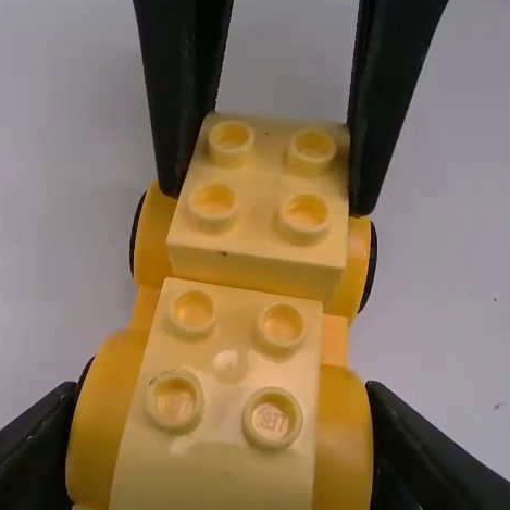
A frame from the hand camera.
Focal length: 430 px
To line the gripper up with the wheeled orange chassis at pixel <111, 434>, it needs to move 1.9 centimeters to the left.
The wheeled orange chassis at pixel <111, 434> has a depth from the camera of 7.6 centimeters.
